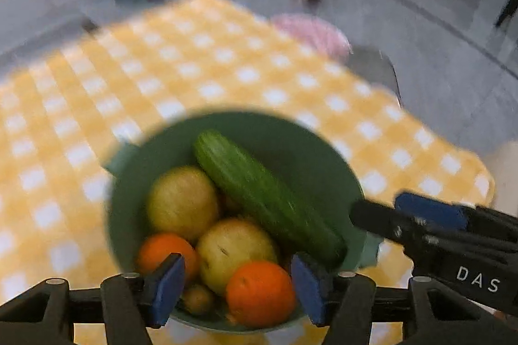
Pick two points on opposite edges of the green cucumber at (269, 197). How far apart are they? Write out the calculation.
Physical span ≈ 3.6 cm
Endpoints: (253, 217), (283, 182)
Span in the image = √((283 - 253)² + (217 - 182)²) = 46 px
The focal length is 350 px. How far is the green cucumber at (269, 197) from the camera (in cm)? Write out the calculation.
Depth = focal length · physical span / span in the image = 350 · 3.6 / 46 = 27.4 cm
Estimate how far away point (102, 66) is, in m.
0.467
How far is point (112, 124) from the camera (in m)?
0.397
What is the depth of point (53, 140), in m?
0.378
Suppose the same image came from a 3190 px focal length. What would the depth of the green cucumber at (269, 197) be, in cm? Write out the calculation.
Depth = focal length · physical span / span in the image = 3190 · 3.6 / 46 = 249.7 cm
